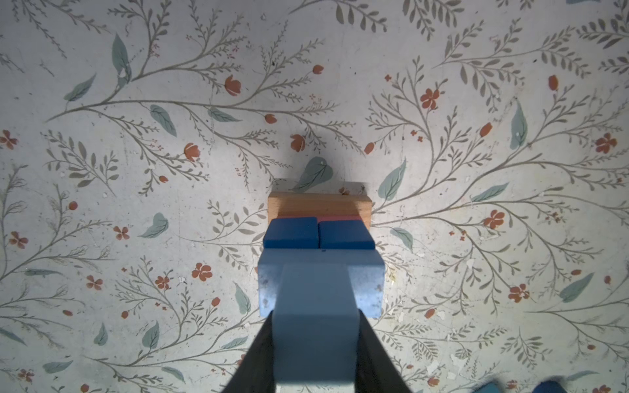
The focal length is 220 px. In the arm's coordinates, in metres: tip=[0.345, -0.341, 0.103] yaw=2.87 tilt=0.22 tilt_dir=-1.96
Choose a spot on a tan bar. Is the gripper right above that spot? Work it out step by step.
Tan bar: pixel (318, 204)
Going straight down, the gripper lands at: (313, 324)
Error right in the picture ≈ 0.006 m
Error up in the picture ≈ 0.029 m
Picture right, in the arm's axes = (cos(yaw), sin(yaw)) = (cos(2.87), sin(2.87)) = (-0.963, 0.268)
Picture up, in the arm's axes = (-sin(yaw), cos(yaw)) = (-0.268, -0.963)
Move = error right · picture right + error up · picture up = 0.006 · (-0.963, 0.268) + 0.029 · (-0.268, -0.963) = (-0.014, -0.026) m
New position = tip + move = (0.345, -0.341) + (-0.014, -0.026) = (0.331, -0.367) m
Distance to move = √((-0.014)² + (-0.026)²) = 0.030 m
Lined up (within 0.02 m)? 0.030 ≥ 0.02, so no
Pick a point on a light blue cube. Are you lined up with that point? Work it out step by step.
Light blue cube: pixel (314, 306)
Going straight down, the gripper lands at: (313, 324)
Error right in the picture ≈ 0.000 m
Error up in the picture ≈ 0.020 m
Picture right, in the arm's axes = (cos(yaw), sin(yaw)) = (cos(2.87), sin(2.87)) = (-0.963, 0.268)
Picture up, in the arm's axes = (-sin(yaw), cos(yaw)) = (-0.268, -0.963)
Move = error right · picture right + error up · picture up = 0.000 · (-0.963, 0.268) + 0.020 · (-0.268, -0.963) = (-0.005, -0.019) m
New position = tip + move = (0.345, -0.341) + (-0.005, -0.019) = (0.340, -0.360) m
Distance to move = √((-0.005)² + (-0.019)²) = 0.01965 m
Lined up (within 0.02 m)? 0.01965 < 0.02, so yes
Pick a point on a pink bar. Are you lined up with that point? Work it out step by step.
Pink bar: pixel (336, 218)
Going straight down, the gripper lands at: (313, 324)
Error right in the picture ≈ 0.018 m
Error up in the picture ≈ 0.023 m
Picture right, in the arm's axes = (cos(yaw), sin(yaw)) = (cos(2.87), sin(2.87)) = (-0.963, 0.268)
Picture up, in the arm's axes = (-sin(yaw), cos(yaw)) = (-0.268, -0.963)
Move = error right · picture right + error up · picture up = 0.018 · (-0.963, 0.268) + 0.023 · (-0.268, -0.963) = (-0.023, -0.017) m
New position = tip + move = (0.345, -0.341) + (-0.023, -0.017) = (0.322, -0.358) m
Distance to move = √((-0.023)² + (-0.017)²) = 0.029 m
Lined up (within 0.02 m)? 0.029 ≥ 0.02, so no
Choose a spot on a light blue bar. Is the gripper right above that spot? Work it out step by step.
Light blue bar: pixel (371, 282)
Going straight down, the gripper lands at: (313, 324)
Error right in the picture ≈ 0.027 m
Error up in the picture ≈ 0.010 m
Picture right, in the arm's axes = (cos(yaw), sin(yaw)) = (cos(2.87), sin(2.87)) = (-0.963, 0.268)
Picture up, in the arm's axes = (-sin(yaw), cos(yaw)) = (-0.268, -0.963)
Move = error right · picture right + error up · picture up = 0.027 · (-0.963, 0.268) + 0.010 · (-0.268, -0.963) = (-0.029, -0.002) m
New position = tip + move = (0.345, -0.341) + (-0.029, -0.002) = (0.316, -0.343) m
Distance to move = √((-0.029)² + (-0.002)²) = 0.029 m
Lined up (within 0.02 m)? 0.029 ≥ 0.02, so no
